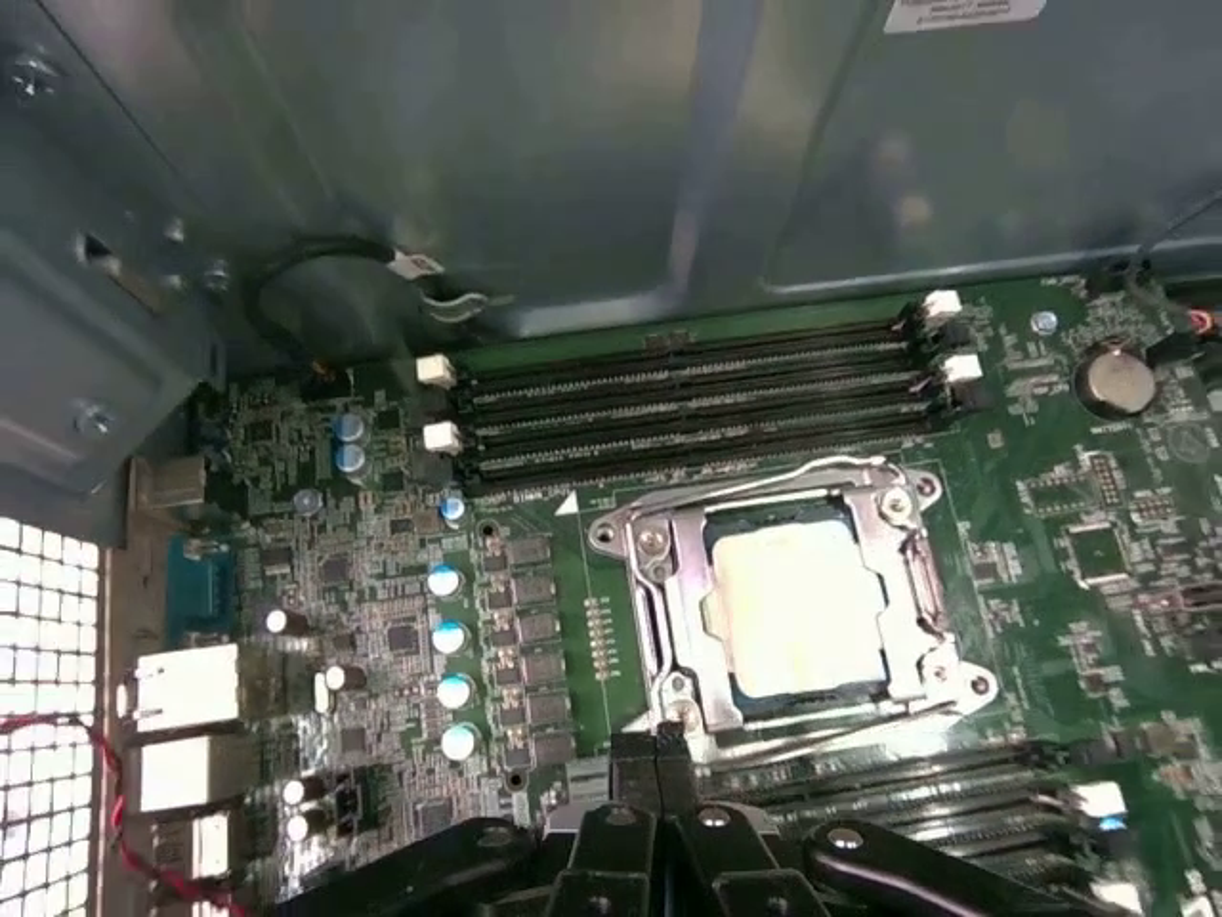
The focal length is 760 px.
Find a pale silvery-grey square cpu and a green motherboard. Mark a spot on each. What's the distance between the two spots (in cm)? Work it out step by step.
Pale silvery-grey square cpu: pixel (793, 604), depth ≈ 20.1 cm
Green motherboard: pixel (1070, 554), depth ≈ 21.5 cm
Difference in the image plane ≈ 8.4 cm
Depth difference = 21.5 − 20.1 = 1.4 cm
Distance = √(difference in the image plane² + depth difference²) = √(8.4² + 1.4²) = 8.5 cm
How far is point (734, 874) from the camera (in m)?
0.092
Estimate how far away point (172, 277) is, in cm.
16.3
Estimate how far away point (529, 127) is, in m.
0.152
